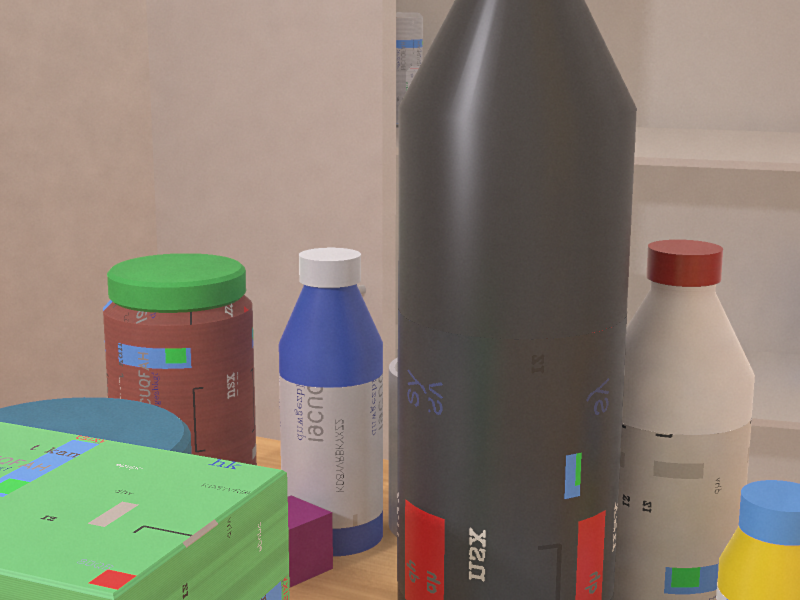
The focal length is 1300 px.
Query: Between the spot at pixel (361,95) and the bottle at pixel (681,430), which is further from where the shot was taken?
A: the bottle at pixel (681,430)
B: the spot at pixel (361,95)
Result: B
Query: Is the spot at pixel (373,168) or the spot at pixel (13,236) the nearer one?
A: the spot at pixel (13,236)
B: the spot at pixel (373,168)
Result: B
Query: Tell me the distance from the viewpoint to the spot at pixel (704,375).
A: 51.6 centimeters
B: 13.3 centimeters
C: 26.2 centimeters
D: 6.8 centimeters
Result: A
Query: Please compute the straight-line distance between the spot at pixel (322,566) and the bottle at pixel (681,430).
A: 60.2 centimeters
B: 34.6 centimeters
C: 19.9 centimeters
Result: C
